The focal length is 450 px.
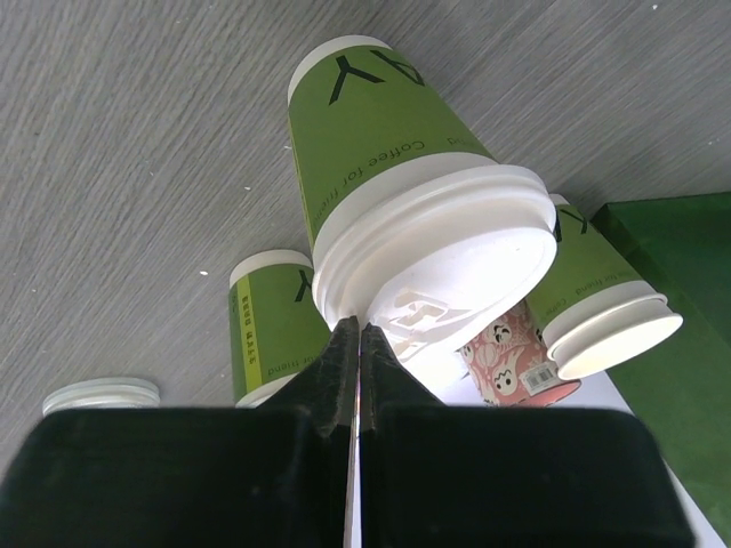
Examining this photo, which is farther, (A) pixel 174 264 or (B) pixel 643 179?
(B) pixel 643 179

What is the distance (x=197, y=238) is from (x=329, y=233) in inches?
6.39

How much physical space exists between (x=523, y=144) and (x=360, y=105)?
17.4 centimetres

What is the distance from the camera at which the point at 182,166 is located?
0.226 m

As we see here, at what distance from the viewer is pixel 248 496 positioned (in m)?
0.030

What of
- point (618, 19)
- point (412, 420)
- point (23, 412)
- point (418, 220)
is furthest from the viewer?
point (23, 412)

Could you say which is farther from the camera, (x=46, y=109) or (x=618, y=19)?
(x=618, y=19)

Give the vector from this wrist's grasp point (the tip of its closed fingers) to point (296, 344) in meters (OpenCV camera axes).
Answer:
(-0.038, 0.023, 0.108)

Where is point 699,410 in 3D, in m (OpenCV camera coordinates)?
(0.259, 0.107, 0.345)

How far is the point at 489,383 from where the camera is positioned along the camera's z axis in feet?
1.298

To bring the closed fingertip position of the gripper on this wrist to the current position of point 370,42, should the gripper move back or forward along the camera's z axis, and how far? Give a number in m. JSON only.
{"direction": "forward", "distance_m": 0.047}

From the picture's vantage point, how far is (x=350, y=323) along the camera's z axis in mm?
132

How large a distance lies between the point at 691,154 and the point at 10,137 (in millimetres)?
465

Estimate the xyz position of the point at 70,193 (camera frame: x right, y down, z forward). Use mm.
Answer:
(-147, -40, 218)

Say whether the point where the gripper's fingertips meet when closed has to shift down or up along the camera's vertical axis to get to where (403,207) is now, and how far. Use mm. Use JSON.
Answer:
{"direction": "up", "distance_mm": 37}

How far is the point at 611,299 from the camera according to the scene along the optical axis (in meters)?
0.288

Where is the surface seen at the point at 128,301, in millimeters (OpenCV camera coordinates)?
(-162, 19, 302)

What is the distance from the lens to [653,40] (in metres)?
0.255

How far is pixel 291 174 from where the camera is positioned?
10.00 inches

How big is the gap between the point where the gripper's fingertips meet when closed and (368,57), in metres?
0.111

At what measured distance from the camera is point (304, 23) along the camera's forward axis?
18.7 centimetres

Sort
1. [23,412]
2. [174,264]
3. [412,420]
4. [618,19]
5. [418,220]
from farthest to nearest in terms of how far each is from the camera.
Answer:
1. [23,412]
2. [174,264]
3. [618,19]
4. [418,220]
5. [412,420]

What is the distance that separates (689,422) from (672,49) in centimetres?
27.9

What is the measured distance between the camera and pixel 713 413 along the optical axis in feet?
1.101

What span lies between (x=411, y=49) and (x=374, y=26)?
0.024m

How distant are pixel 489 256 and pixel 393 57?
4.06 inches

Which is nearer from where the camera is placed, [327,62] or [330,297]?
[330,297]
